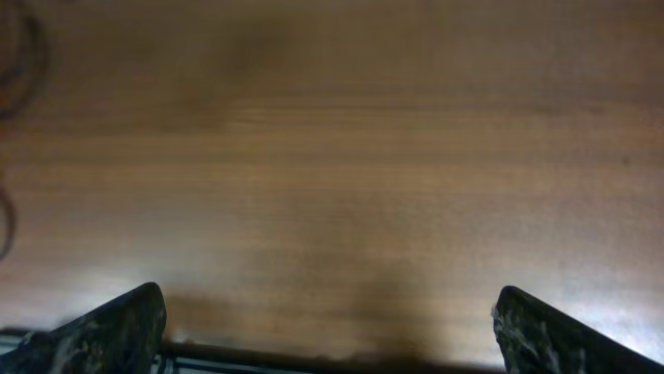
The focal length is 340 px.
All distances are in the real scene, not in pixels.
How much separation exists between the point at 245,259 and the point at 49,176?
376 mm

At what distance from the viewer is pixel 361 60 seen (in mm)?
452

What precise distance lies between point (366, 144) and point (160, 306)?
371mm

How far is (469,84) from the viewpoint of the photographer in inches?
16.55

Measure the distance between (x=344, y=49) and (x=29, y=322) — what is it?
2.140ft

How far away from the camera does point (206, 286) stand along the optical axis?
0.476 metres

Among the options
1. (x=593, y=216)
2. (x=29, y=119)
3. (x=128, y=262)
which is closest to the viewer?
(x=593, y=216)

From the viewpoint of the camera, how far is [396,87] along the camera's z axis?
0.439 metres

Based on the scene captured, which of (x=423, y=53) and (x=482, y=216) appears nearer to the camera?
(x=482, y=216)

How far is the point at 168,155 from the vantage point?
0.505 metres

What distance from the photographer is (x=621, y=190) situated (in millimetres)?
376

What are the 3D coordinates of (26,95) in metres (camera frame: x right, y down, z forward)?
(-0.522, -0.156, 0.575)

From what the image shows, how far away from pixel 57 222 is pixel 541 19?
760 mm

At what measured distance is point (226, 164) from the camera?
0.483 m

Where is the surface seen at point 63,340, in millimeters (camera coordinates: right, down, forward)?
(-50, 29, 62)

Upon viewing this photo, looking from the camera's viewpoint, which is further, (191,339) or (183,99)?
(183,99)

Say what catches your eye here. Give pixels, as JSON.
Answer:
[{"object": "blurred dark cord", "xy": [25, 62]}]

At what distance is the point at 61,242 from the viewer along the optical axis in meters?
0.536
